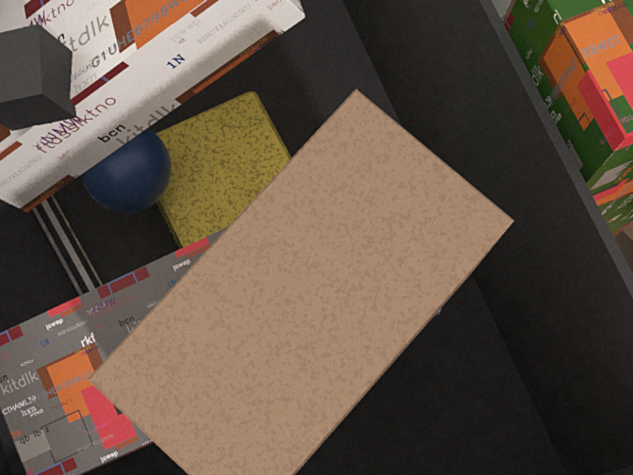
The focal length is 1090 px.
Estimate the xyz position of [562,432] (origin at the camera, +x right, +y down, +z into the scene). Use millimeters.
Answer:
(117, 93, 521)

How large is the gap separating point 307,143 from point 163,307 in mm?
68

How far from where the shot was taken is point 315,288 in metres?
0.331

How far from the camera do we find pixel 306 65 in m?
0.596

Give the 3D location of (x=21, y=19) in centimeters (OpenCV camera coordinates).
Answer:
(-13.6, -10.1, 49.7)

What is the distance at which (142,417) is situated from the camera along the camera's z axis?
323mm

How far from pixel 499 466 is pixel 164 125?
248 millimetres

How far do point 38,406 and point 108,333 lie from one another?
41 mm

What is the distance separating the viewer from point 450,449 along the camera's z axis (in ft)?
1.769

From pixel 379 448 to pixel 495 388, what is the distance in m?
0.067

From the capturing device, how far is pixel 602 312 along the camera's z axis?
42.3 centimetres

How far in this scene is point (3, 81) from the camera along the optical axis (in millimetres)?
437

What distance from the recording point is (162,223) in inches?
22.23

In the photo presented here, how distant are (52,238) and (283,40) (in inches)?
6.60

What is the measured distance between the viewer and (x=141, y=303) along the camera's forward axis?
424 mm

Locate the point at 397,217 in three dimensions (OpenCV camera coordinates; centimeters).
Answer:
(2.5, -0.6, 33.6)

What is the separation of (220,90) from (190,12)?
0.505ft

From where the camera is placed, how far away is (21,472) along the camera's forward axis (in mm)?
523
